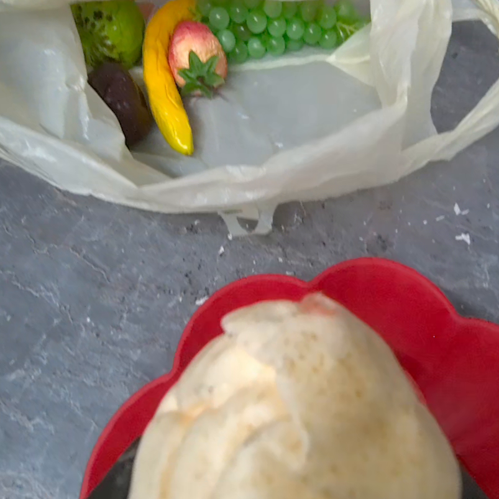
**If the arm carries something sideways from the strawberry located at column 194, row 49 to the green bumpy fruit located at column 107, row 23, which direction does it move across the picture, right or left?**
Left

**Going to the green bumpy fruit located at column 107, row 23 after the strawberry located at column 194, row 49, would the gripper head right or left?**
Left

